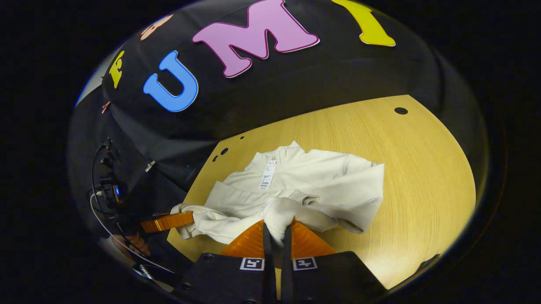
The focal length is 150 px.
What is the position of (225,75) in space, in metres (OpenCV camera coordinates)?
(-0.159, -0.308, 0.411)

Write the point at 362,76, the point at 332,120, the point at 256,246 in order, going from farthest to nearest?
the point at 332,120, the point at 362,76, the point at 256,246

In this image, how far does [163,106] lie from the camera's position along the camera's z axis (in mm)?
497

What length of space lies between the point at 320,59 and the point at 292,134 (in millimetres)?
346

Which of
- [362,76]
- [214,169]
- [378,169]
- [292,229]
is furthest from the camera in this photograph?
[214,169]

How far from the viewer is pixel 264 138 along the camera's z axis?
646 mm

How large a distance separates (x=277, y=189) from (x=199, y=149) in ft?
2.282

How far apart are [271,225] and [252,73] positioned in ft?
1.575

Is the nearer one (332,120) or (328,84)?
(328,84)

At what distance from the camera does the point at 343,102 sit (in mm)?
492

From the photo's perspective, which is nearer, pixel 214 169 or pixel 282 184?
pixel 282 184

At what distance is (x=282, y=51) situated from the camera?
1.060 feet

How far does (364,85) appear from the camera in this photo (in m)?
0.374

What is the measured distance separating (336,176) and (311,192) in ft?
0.252

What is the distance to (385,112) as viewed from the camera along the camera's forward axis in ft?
1.272

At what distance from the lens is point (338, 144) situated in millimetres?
408

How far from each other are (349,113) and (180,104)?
72.6 cm

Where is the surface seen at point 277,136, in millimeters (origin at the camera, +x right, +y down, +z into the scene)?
(30, -77, 607)

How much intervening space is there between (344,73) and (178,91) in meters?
0.638

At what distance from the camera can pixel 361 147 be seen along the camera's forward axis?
0.349 meters

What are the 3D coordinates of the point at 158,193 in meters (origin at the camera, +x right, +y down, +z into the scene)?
(-0.887, 0.356, 0.810)

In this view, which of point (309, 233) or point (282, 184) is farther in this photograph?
point (282, 184)

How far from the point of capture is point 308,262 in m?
0.056
